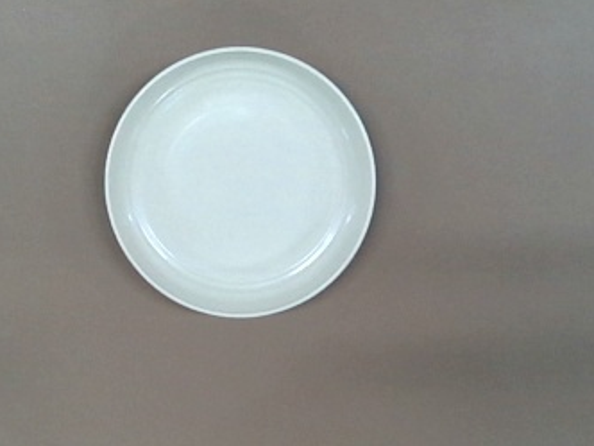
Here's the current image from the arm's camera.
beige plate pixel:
(240, 181)
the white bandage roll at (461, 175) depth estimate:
White bandage roll not visible.
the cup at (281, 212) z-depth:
No cup visible.
